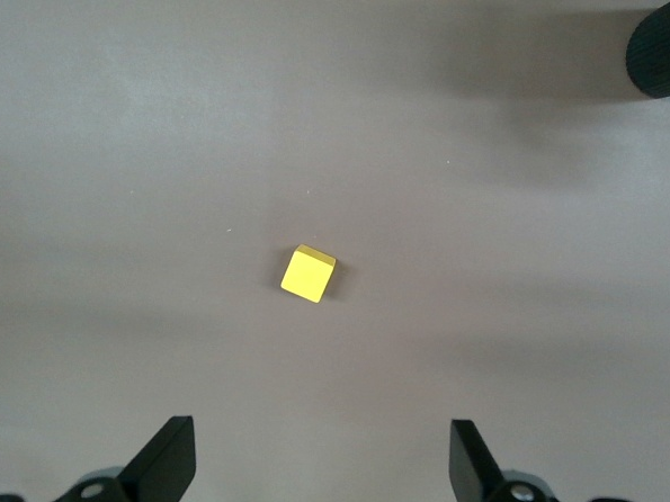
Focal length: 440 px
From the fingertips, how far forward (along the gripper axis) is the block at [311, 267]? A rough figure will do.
36 centimetres

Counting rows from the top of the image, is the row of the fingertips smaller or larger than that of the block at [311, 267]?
larger

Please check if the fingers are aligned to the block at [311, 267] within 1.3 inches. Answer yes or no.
no

